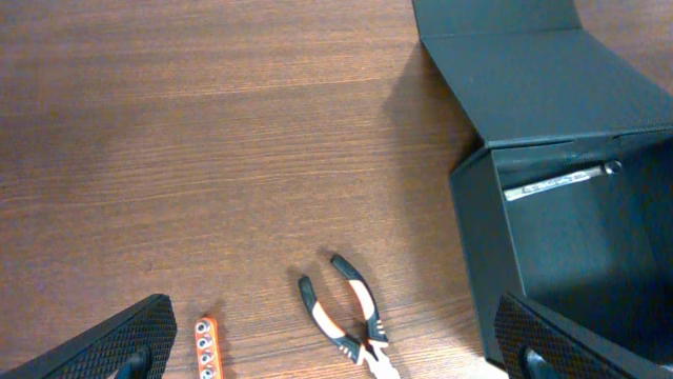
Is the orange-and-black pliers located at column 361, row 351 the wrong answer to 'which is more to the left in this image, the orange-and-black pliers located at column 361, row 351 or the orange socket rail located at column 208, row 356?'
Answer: Yes.
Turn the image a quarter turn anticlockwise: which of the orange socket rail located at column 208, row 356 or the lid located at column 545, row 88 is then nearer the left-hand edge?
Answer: The lid.
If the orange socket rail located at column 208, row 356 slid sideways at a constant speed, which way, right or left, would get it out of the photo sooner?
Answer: Left.
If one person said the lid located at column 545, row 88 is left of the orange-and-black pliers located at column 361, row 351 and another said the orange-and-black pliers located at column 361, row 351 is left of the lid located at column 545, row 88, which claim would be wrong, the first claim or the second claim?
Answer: The first claim.
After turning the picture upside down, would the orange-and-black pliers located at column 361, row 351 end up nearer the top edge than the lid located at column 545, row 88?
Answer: Yes.
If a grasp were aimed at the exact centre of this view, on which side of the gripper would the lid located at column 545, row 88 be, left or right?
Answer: Right.
